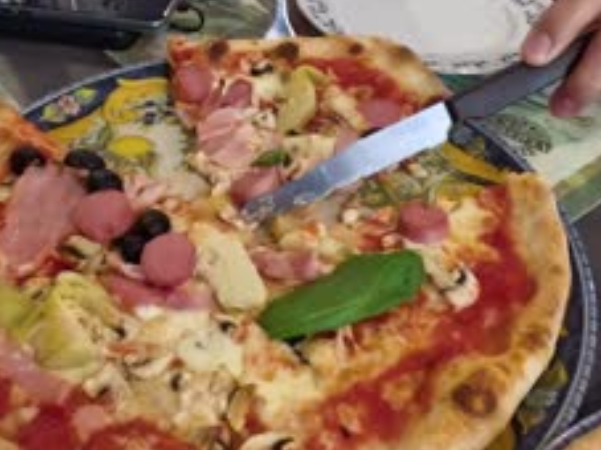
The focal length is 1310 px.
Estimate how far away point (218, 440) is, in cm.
59.7
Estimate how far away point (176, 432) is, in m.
0.604
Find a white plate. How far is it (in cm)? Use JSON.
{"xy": [424, 3], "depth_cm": 88.8}
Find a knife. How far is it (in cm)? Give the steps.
Location: (414, 133)
Opposite edges: (244, 218), (586, 43)
Size in the image = sqrt((586 - 244)^2 + (218 - 43)^2) = 384 px
True size: about 20.2 cm
Distance = focal length * true size / size in the image = 1310 * 20.2 / 384 = 68.9 cm
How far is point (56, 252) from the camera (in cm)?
67.7
